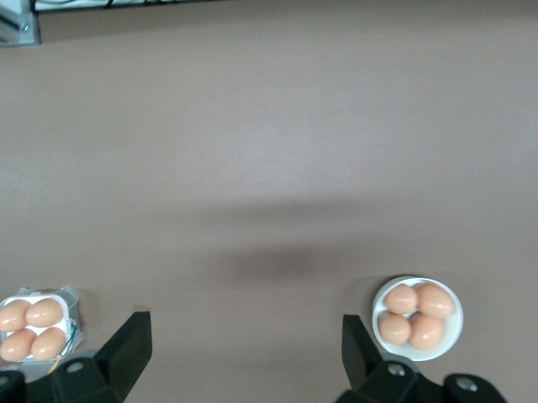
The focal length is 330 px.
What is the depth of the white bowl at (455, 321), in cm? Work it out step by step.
Physical span ≈ 12.3 cm
Edges: (372, 318), (462, 318)
Span in pixels = 462 − 372 = 90 px
Depth = focal length × physical span / span in pixels = 330 × 12.3 / 90 = 45.1 cm
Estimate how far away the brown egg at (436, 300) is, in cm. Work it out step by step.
Physical span ≈ 4.3 cm
Edges: (419, 300), (452, 300)
Span in pixels = 452 − 419 = 33 px
Depth = focal length × physical span / span in pixels = 330 × 4.3 / 33 = 43.0 cm
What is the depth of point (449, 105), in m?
0.464
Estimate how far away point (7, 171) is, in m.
0.497
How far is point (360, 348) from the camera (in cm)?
11.7
